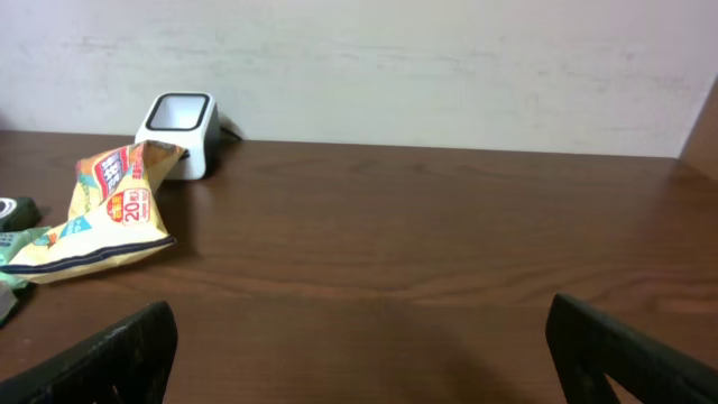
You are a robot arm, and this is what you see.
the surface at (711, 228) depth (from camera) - 43.2cm
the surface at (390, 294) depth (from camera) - 32.4cm
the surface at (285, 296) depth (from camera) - 31.8cm
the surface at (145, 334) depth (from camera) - 7.9cm
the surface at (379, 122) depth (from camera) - 59.5cm
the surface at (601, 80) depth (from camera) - 55.4cm
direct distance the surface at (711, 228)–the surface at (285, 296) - 50.3cm
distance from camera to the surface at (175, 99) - 51.4cm
